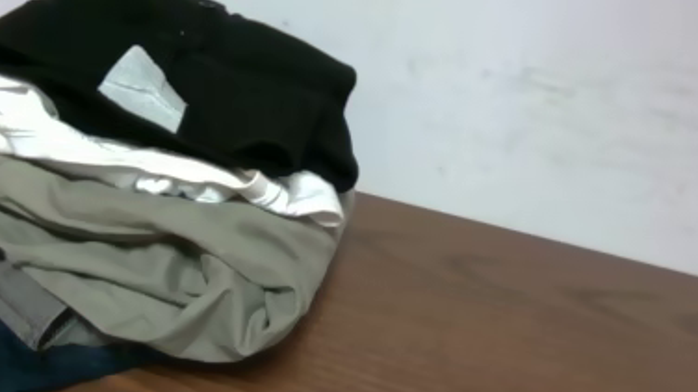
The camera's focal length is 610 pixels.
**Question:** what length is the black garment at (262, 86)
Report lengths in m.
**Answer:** 0.23 m

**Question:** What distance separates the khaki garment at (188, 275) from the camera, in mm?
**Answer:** 309 mm

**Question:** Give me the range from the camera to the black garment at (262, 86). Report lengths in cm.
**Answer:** 39 cm

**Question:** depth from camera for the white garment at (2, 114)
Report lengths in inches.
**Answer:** 13 in

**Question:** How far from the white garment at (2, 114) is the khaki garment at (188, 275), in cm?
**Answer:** 15 cm

